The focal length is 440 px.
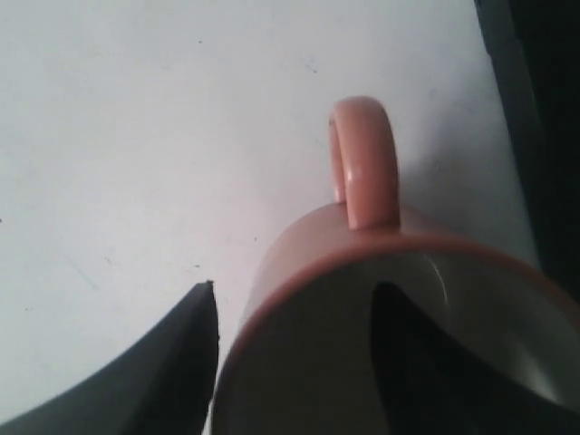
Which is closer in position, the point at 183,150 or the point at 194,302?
the point at 194,302

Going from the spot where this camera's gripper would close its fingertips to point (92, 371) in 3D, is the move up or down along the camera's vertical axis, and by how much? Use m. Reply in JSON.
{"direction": "down", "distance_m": 0.033}

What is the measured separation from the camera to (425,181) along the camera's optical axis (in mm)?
161

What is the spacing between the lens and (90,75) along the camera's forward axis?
166 mm

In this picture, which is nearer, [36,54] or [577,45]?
[577,45]

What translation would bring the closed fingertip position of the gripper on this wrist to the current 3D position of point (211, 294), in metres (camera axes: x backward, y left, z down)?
(0.011, 0.020, -0.008)

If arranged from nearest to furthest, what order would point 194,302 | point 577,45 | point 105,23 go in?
point 194,302
point 577,45
point 105,23

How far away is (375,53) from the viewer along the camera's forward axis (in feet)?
0.528

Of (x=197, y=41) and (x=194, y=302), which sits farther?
(x=197, y=41)

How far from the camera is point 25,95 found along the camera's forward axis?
0.550 ft

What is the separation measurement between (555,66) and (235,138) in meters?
0.108

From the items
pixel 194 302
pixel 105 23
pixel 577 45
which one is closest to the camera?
pixel 194 302

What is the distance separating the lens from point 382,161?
0.093m

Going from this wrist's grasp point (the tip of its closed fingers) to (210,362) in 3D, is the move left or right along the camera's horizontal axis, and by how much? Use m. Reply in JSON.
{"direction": "left", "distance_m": 0.021}

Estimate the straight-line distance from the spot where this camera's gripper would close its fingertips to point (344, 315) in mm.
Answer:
38

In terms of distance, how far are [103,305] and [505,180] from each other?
15.4 cm

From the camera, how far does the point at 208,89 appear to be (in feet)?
0.539

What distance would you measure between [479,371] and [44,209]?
6.15 inches

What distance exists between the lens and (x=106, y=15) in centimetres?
16.5

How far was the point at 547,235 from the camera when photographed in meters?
0.154

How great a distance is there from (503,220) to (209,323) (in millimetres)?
111

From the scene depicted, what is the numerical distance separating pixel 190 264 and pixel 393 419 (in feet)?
0.306

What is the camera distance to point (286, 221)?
16.4 cm

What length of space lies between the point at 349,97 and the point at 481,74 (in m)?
0.047

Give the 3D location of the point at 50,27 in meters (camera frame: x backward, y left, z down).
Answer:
(-0.166, 0.088, -0.063)

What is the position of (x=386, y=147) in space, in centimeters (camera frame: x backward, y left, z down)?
(-9.5, -2.1, -1.1)

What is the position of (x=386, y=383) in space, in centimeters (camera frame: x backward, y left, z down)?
(-10.3, -2.2, 4.3)
